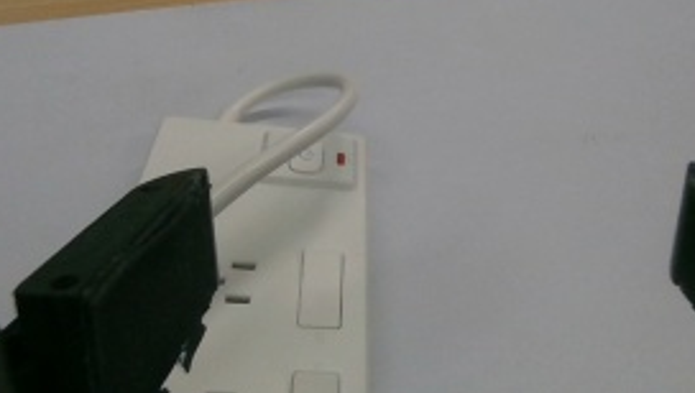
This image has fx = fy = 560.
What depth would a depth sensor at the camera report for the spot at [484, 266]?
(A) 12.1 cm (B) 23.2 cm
B
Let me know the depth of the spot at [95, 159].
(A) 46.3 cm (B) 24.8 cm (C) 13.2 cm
B
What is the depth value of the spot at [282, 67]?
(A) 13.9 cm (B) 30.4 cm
B
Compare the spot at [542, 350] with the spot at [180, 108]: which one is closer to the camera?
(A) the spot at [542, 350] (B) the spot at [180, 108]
A
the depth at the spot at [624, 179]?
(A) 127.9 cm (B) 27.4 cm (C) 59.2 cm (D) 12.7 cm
B
